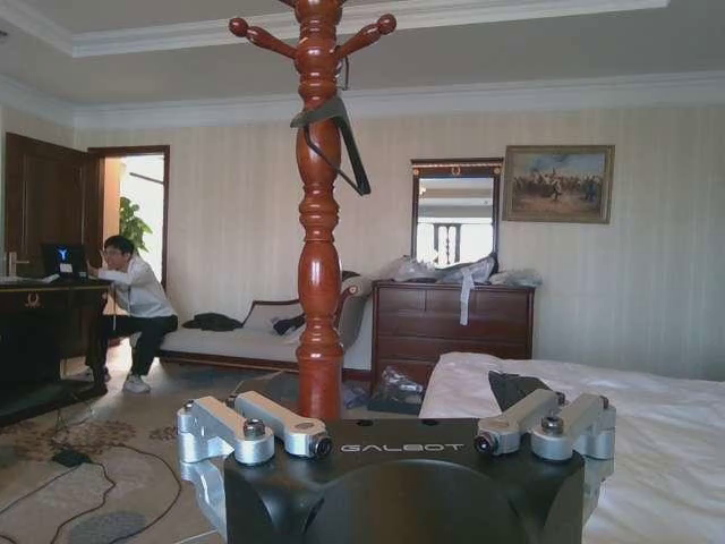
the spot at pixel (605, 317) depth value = 3.50 metres
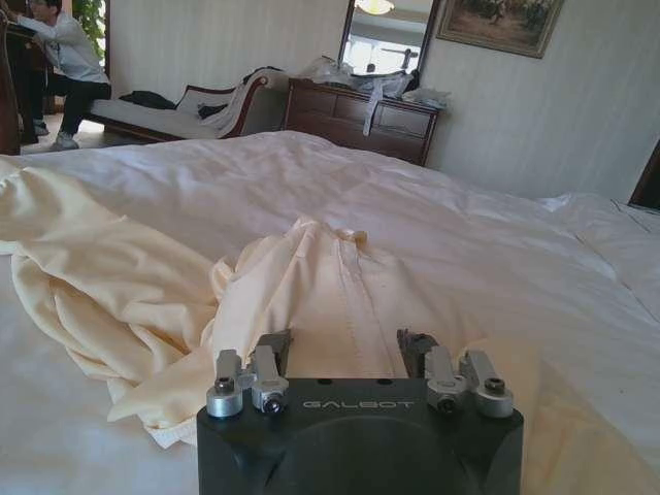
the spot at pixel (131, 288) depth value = 0.34 metres
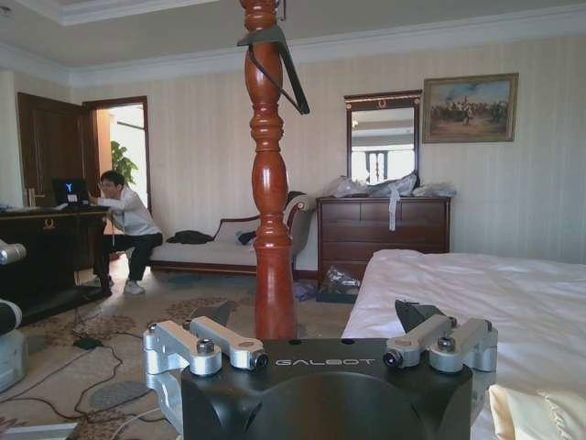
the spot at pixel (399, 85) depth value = 3.56 metres
